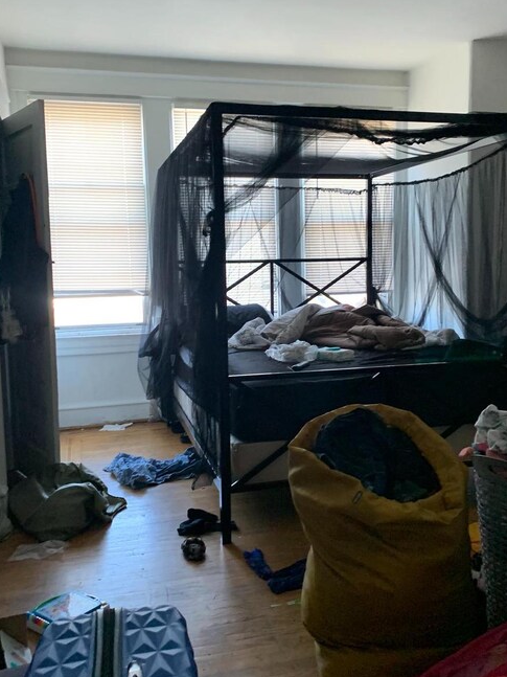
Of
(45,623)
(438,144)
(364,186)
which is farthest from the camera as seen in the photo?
(364,186)

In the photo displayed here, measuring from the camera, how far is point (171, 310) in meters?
3.82

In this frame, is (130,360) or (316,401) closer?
(316,401)

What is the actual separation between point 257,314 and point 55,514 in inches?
80.6

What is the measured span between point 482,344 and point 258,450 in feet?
4.50

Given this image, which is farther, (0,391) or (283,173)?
(283,173)

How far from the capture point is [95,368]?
468 cm

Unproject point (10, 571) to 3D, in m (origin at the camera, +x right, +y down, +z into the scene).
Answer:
(-0.99, 0.95, 2.60)

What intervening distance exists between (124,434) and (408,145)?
2775 millimetres

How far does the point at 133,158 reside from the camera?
183 inches

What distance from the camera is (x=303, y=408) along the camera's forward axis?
287 cm

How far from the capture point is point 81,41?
13.5 ft

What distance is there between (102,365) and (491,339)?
2.79 m

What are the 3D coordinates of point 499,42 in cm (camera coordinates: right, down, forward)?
(166, -200, 407)

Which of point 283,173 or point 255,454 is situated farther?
point 283,173

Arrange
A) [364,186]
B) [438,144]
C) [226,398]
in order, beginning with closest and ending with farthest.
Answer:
[226,398], [438,144], [364,186]

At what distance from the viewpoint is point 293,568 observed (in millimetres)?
2477

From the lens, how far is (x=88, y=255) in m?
4.63

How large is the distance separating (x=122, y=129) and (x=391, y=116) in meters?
2.48

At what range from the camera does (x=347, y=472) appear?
5.79ft

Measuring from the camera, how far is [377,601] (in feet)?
5.18

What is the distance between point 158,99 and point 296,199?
1.28 meters

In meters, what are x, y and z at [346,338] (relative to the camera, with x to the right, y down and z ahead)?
(0.55, 0.00, 3.62)
